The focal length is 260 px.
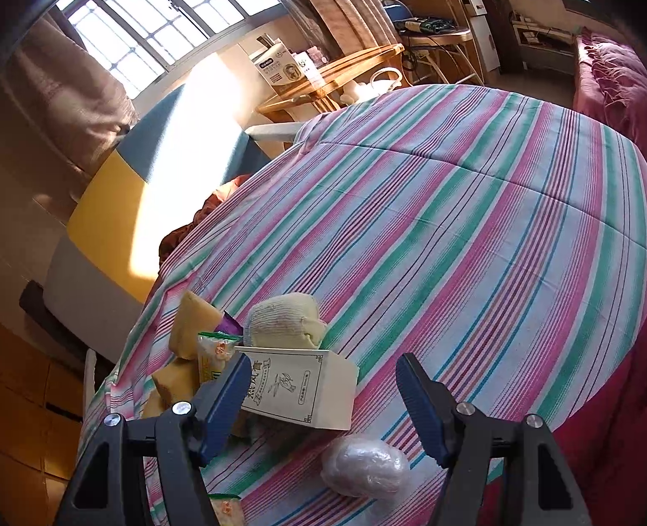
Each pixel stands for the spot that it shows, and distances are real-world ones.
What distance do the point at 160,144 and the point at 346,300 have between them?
90.3 cm

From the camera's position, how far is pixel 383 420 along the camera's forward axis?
155mm

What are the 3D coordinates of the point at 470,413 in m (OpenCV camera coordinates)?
(0.049, 0.048, 0.064)

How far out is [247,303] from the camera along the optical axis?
30.6 cm

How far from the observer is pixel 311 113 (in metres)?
1.016

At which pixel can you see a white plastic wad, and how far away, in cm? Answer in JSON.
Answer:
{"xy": [364, 466], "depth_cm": 10.9}

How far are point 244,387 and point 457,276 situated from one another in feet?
0.583

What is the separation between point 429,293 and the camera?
19.6cm

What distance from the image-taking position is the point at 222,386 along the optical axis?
0.269 ft

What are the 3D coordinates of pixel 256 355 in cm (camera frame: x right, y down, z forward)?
(-5.2, 7.1, 18.5)

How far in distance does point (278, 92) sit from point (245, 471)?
119.8 cm

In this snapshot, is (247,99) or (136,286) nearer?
(136,286)

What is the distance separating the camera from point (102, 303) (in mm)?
747

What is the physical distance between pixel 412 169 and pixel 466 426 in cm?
29.8

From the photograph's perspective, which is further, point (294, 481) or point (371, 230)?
point (371, 230)

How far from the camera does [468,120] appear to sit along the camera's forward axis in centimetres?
30.0

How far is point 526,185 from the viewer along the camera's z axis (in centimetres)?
19.8

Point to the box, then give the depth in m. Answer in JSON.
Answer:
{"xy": [298, 391], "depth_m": 0.149}

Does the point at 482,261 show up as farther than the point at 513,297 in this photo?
Yes
